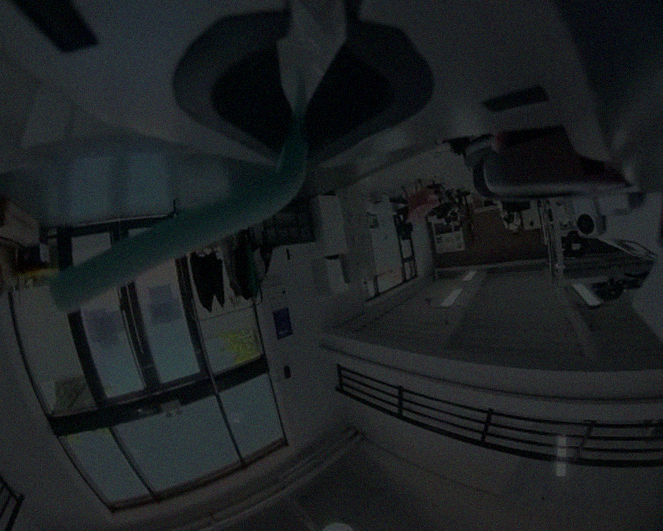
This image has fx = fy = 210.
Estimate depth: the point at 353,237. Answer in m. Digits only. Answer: 3.78
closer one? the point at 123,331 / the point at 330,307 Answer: point at 123,331
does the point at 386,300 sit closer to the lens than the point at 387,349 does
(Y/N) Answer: N.
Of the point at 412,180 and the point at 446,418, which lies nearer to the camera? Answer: point at 446,418
